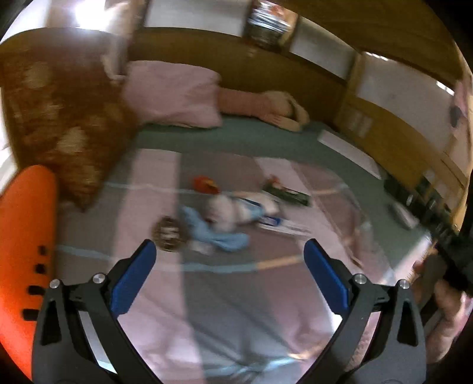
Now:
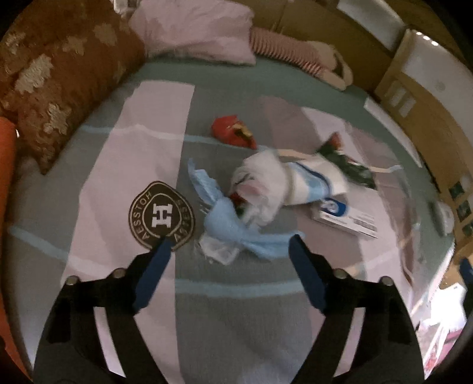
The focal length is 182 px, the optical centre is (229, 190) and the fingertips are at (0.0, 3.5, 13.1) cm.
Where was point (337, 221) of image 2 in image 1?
[274, 229]
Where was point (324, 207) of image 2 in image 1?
[263, 221]
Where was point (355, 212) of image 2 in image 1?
[290, 223]
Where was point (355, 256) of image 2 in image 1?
[294, 250]
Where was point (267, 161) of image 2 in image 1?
[222, 200]
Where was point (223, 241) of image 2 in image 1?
[204, 243]
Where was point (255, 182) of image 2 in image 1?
[216, 211]
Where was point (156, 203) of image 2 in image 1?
[166, 226]
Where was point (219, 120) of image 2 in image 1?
[196, 179]
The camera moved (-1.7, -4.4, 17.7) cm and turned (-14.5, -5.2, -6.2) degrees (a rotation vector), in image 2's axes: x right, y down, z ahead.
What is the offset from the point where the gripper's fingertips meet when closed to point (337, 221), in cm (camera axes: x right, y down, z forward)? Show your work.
Match in image 1: (274, 229)
Lens distortion: too large to triangulate
Estimated depth ~ 21.6 cm
Right of the camera ~ 14.8 cm
Down from the camera ~ 4.3 cm
From the fingertips = (right, down, depth) - fingertips = (14.8, 4.3, 21.6) - (0.0, 3.5, 13.1) = (14.8, 0.8, 8.5) cm
Would closing now pinch that exact spot? no
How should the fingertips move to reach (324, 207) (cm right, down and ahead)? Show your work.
Match in image 1: (263, 221)
Lens distortion: too large to triangulate
Estimated depth ~ 22.2 cm
Right of the camera ~ 12.9 cm
Down from the camera ~ 2.3 cm
From the fingertips = (right, down, depth) - fingertips = (12.9, 2.3, 22.2) - (0.0, 3.5, 13.1) = (12.9, -1.2, 9.1) cm
Would closing now pinch that exact spot? no
